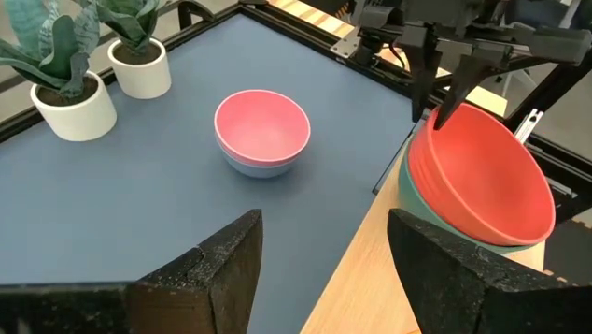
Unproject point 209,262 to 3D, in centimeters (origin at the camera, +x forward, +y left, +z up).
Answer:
(6.6, 1.9, -2.1)

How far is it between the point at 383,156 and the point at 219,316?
1.884 feet

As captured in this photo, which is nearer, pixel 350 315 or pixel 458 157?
pixel 350 315

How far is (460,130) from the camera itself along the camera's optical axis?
0.344m

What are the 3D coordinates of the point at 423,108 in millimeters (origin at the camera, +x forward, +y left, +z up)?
(322, -136, 63)

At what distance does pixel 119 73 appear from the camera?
54.6cm

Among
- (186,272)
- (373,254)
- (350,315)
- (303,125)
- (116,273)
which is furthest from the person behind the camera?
(303,125)

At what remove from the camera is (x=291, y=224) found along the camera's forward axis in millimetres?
482

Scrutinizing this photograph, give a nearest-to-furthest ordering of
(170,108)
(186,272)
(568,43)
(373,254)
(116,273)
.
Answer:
(186,272) < (568,43) < (373,254) < (116,273) < (170,108)

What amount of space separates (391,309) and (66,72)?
0.511 m

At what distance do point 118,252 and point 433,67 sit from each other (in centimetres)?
45.0

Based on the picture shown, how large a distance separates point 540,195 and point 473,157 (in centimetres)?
7.3

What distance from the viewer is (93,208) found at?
0.442 metres

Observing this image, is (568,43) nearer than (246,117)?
Yes

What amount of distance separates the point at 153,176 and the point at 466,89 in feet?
1.480

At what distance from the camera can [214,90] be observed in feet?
2.086

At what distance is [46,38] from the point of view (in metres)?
0.412

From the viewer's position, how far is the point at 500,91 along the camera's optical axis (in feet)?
7.771

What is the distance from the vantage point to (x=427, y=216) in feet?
0.935

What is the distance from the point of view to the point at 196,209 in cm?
46.8

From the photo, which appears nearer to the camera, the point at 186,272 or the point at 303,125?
the point at 186,272

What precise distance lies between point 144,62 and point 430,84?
498 millimetres

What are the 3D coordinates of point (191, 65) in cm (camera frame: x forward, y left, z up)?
(67.1, 23.1, 22.5)
